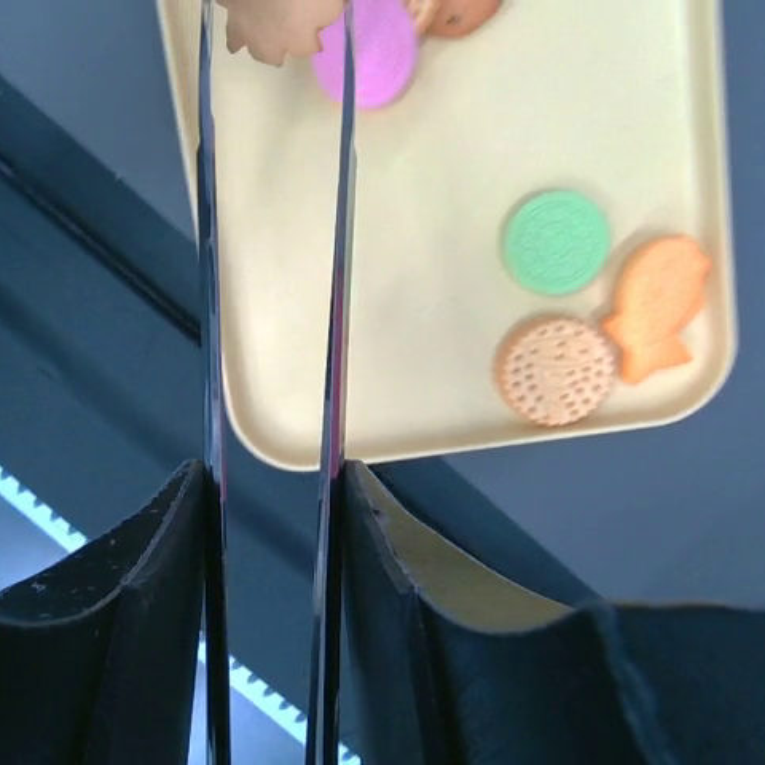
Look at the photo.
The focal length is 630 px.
Prompt: The orange cookie at pixel (x=555, y=365) less wide than 10 cm? Reply YES or NO.
Response: YES

Prompt: Checking: how far is the orange cookie at pixel (x=555, y=365) from my camera right now? Report lengths in centimetres.
Response: 27.1 cm

Prompt: Say which is more distant from the camera: the tan cookie at pixel (x=276, y=31) or the yellow tray at pixel (x=595, y=96).
Response: The yellow tray

Prompt: What's the camera's distance to the pink cookie at pixel (x=384, y=31)? Report lengths in centimetres.
Response: 24.7 cm

